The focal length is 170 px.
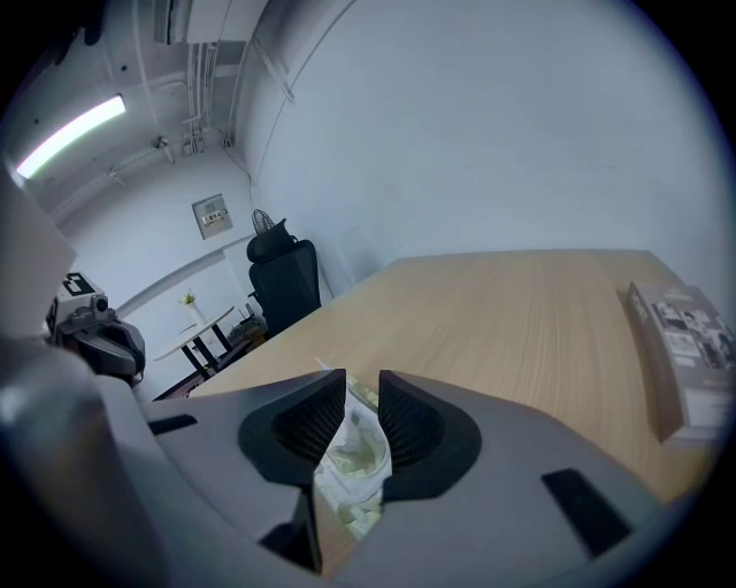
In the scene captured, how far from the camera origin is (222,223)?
204.0 centimetres

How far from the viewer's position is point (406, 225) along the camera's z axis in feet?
2.541

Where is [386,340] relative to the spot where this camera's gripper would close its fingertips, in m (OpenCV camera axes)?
(0.048, 0.051, 0.226)

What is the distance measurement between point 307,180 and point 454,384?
4.756ft

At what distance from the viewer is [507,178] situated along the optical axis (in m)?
0.399

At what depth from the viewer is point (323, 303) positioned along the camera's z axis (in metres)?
1.966

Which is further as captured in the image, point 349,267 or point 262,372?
point 349,267

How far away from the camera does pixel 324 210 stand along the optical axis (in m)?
1.179

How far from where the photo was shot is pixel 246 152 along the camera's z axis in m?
1.799

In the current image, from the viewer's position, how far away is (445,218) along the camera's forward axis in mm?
624

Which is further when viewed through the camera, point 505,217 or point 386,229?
point 386,229

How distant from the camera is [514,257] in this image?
0.430m

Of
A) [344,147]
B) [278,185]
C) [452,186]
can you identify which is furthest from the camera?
[278,185]

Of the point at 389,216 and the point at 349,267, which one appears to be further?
the point at 349,267

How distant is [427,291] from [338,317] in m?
0.263

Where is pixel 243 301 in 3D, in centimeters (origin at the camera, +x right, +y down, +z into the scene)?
(-188.5, 20.8, 233.8)

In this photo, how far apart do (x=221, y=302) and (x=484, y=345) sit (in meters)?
3.019

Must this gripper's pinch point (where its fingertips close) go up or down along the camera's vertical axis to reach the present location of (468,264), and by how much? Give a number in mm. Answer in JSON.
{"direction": "up", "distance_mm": 128}

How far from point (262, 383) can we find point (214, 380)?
0.236 metres

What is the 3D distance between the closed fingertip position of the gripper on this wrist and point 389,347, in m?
0.220

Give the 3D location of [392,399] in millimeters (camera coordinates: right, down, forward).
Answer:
(15, 62, 86)

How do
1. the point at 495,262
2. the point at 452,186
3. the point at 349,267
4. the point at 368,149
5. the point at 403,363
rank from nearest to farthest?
the point at 403,363 → the point at 495,262 → the point at 452,186 → the point at 368,149 → the point at 349,267

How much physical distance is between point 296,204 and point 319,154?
2.015ft

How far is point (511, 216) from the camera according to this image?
0.446 m

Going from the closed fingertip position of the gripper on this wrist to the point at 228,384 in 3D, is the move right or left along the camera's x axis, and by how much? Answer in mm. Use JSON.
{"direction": "left", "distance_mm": 355}

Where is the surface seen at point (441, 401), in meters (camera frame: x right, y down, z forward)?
(0.033, 0.051, 0.066)

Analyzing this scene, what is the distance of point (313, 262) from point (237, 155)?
9.468 ft
